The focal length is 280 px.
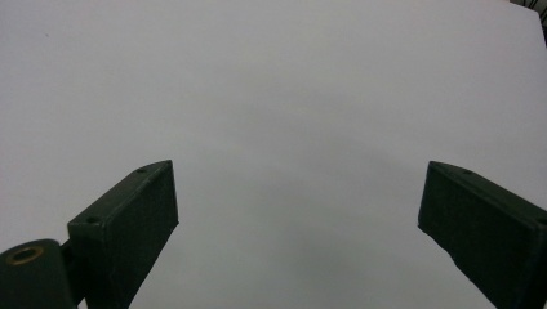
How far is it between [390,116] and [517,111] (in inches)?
3.94

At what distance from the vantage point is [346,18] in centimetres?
22.7

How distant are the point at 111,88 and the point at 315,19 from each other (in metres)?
0.158

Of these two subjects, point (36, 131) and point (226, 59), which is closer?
point (36, 131)

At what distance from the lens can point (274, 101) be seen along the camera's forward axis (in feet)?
0.589

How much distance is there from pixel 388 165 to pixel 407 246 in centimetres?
4.7

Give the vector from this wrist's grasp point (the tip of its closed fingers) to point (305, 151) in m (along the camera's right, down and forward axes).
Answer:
(0.010, -0.011, 0.052)

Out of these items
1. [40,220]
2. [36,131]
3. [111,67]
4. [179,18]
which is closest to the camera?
[40,220]

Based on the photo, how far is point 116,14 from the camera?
0.661 feet

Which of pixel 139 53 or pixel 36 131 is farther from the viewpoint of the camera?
pixel 139 53

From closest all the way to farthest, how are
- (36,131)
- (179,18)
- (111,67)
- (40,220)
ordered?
1. (40,220)
2. (36,131)
3. (111,67)
4. (179,18)

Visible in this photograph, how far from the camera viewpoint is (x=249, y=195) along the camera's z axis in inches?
5.84

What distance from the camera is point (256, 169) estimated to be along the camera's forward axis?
0.510 feet

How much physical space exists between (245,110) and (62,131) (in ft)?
0.337

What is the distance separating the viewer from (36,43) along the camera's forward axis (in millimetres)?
182

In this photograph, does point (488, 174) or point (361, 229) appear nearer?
point (361, 229)

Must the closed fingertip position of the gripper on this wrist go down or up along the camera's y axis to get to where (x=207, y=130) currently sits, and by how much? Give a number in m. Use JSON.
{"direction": "up", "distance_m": 0.023}

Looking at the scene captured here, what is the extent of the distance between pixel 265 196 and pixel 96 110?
0.365 ft

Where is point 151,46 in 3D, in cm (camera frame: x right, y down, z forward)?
(-8.2, -7.4, 19.0)

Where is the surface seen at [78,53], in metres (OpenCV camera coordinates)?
(-0.127, -0.067, 0.181)

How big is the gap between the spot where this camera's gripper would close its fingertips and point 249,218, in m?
0.043

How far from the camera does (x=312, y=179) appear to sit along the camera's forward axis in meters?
0.156

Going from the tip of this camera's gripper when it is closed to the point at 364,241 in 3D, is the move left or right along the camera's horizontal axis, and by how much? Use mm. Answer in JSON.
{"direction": "right", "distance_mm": 38}

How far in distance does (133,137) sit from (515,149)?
23.9 centimetres

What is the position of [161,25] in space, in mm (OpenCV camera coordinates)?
(-80, -94, 201)

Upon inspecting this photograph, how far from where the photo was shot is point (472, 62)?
21.9 cm

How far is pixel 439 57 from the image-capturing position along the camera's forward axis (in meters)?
0.218
